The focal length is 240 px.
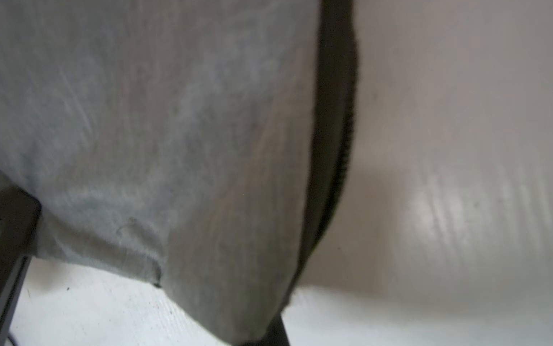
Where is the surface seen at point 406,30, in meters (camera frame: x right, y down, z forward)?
(0.039, -0.040, 0.080)

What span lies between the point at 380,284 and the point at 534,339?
49 mm

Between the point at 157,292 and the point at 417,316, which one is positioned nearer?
the point at 417,316

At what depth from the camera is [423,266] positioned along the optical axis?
0.307 ft

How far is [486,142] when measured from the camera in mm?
82

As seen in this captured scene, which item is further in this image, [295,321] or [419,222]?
[295,321]

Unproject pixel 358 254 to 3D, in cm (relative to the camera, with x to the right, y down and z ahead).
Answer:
(3.1, 3.0, 9.8)

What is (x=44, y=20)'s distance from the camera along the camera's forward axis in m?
0.085

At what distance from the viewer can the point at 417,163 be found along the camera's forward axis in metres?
0.087

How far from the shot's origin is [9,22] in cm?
8.8

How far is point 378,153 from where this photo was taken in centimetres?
8.9

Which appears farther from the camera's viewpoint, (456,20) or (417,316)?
(417,316)

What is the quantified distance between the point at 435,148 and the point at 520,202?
0.028 meters

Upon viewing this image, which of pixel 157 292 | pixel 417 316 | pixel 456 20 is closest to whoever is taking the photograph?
pixel 456 20

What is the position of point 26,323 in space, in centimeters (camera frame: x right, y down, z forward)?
(-21.3, 11.9, 17.9)

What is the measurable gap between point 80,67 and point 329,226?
0.369 ft

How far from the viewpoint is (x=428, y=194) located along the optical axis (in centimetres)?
8.8

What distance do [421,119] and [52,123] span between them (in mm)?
145

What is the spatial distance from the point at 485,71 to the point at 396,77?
0.89 inches

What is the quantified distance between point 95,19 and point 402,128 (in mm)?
112

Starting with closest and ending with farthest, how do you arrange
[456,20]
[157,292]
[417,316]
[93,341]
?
[456,20] < [417,316] < [157,292] < [93,341]

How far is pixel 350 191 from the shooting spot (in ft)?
0.308

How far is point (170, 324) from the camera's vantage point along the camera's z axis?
0.457 ft
